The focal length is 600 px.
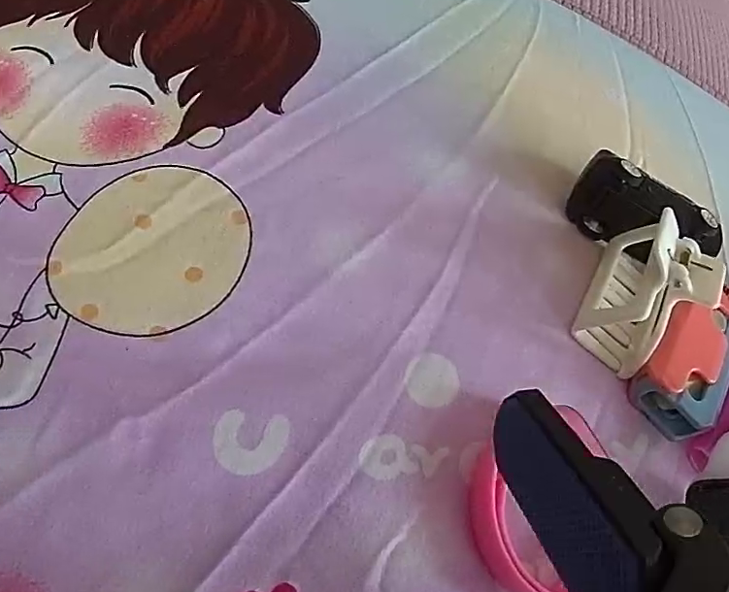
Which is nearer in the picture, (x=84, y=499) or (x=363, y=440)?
(x=84, y=499)

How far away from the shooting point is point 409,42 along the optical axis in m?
0.25

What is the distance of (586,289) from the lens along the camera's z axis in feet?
0.72

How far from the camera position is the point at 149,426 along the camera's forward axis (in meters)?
0.16

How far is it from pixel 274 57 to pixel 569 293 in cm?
14.8

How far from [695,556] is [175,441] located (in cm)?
13.2

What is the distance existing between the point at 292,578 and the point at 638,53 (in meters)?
0.34

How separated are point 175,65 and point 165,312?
0.10m

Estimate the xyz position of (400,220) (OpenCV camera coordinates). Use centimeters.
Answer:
(1.3, -2.6, 20.7)

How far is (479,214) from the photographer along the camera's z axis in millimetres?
218

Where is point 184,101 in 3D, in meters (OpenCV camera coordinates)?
(-0.065, -0.071, 0.203)

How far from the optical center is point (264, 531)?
152mm

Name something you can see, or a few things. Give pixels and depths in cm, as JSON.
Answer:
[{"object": "orange-and-blue toy", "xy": [689, 363], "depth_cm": 19.7}, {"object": "cartoon-printed bedsheet", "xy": [243, 237], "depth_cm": 18.9}, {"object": "black toy car", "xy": [636, 193], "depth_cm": 21.6}, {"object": "pink wristband", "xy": [500, 538], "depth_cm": 16.0}, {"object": "cream hair clip", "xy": [646, 295], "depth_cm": 18.7}]

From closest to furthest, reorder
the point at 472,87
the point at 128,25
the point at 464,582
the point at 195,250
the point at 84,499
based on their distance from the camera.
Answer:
the point at 84,499, the point at 464,582, the point at 195,250, the point at 128,25, the point at 472,87

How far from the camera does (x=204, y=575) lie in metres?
0.14

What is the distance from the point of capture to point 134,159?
190mm

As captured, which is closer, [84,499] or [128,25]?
[84,499]

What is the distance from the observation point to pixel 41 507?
0.444ft
